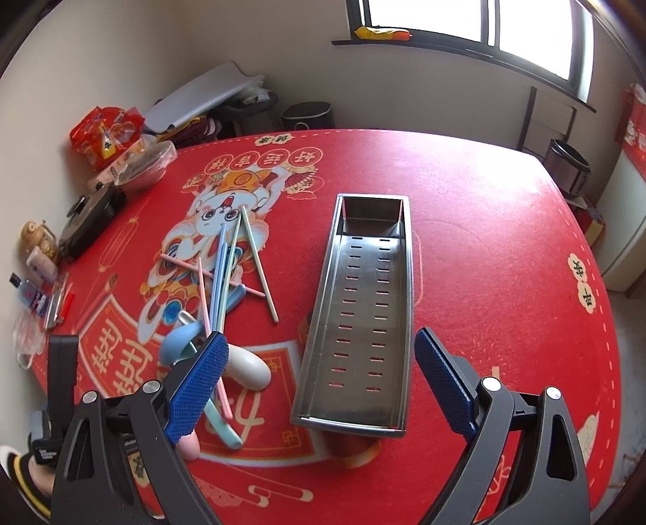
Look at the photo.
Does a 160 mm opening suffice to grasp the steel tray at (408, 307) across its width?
yes
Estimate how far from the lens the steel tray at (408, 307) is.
226 mm
